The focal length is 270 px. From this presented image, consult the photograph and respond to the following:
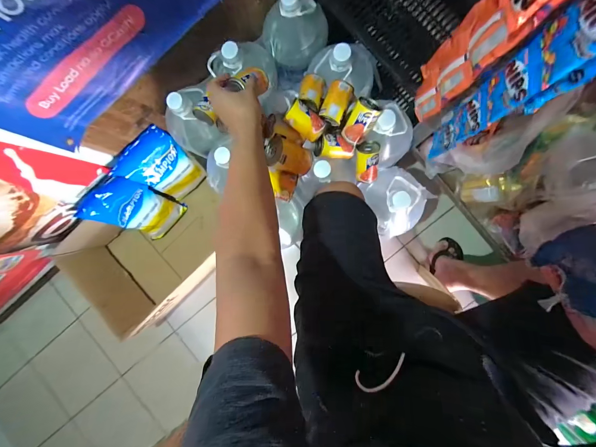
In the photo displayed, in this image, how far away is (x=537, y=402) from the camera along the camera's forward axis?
16.21 inches

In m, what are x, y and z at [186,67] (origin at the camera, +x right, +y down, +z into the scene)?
(-0.293, -0.410, 0.713)

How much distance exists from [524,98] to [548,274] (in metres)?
0.30

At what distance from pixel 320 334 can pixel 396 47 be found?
29.82 inches

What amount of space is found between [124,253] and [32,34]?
0.84m

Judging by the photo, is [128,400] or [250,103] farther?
[128,400]

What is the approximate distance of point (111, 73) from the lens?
1.871 feet

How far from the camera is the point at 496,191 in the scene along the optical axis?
0.64m

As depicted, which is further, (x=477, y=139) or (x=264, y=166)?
(x=477, y=139)

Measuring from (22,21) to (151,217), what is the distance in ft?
2.13

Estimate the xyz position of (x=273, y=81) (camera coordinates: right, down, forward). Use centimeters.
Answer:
(-6.6, -38.8, 74.1)

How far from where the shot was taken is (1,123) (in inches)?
19.48

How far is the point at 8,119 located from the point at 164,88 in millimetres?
323

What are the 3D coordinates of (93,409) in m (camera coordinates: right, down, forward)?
(-0.830, 0.755, 1.101)

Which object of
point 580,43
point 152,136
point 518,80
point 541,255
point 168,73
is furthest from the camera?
point 152,136

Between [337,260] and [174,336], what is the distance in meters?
0.92

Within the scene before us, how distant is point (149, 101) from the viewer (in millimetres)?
699

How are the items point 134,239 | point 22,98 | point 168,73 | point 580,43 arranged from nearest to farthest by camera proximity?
point 580,43
point 22,98
point 168,73
point 134,239

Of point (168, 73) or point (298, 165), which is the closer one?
point (298, 165)

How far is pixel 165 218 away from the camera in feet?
3.36

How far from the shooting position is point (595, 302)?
1.241 feet

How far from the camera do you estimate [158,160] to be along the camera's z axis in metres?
0.86

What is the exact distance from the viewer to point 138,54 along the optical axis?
1.888 feet
